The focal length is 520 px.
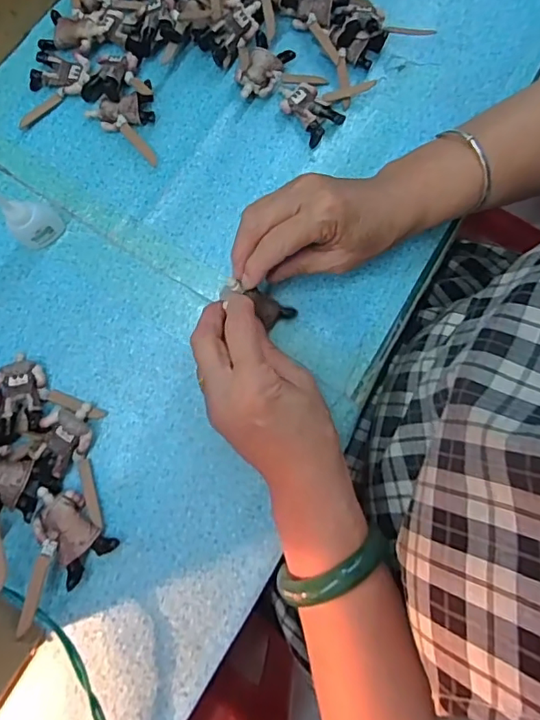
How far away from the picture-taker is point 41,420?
0.375 meters

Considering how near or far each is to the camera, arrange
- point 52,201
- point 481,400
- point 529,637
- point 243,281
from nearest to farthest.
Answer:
point 529,637 → point 481,400 → point 243,281 → point 52,201

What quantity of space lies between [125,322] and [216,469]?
0.413 ft

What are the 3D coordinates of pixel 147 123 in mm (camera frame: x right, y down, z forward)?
(-105, -204, 399)

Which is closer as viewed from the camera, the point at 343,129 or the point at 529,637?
the point at 529,637

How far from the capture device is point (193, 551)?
398 mm

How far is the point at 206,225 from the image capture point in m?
0.404

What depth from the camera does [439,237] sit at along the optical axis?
41.2cm

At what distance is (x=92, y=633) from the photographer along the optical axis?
1.293 ft

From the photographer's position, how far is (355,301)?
410mm

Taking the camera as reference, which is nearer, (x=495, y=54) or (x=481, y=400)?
(x=481, y=400)

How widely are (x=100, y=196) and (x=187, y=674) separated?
338mm

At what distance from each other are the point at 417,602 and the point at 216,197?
290 mm

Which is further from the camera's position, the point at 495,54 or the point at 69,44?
the point at 495,54

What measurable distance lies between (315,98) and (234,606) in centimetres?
38.1

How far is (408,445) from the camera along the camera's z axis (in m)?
0.372

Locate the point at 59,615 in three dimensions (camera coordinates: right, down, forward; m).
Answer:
(-0.143, 0.158, 0.390)

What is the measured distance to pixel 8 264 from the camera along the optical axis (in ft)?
1.296

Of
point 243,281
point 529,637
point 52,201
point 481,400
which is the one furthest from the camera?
point 52,201

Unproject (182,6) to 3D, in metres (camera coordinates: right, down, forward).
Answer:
(-0.076, -0.314, 0.390)

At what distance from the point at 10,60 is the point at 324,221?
34.0cm

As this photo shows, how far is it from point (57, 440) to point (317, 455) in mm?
179

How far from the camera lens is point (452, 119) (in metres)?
0.420
